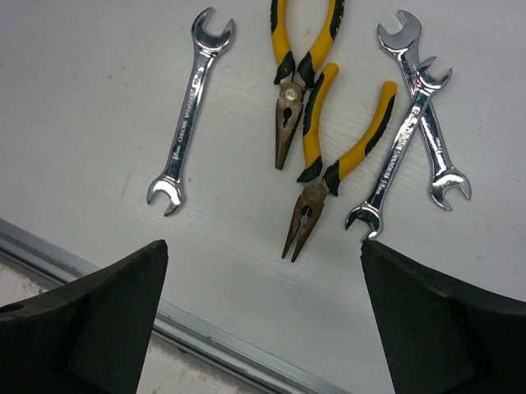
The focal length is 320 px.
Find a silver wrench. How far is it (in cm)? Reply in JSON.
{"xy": [370, 213], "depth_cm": 25.9}
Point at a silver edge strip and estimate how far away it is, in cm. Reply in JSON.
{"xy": [53, 264], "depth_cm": 32.0}
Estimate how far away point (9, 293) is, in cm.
32.3
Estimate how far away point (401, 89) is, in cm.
25.3
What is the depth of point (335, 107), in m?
0.263
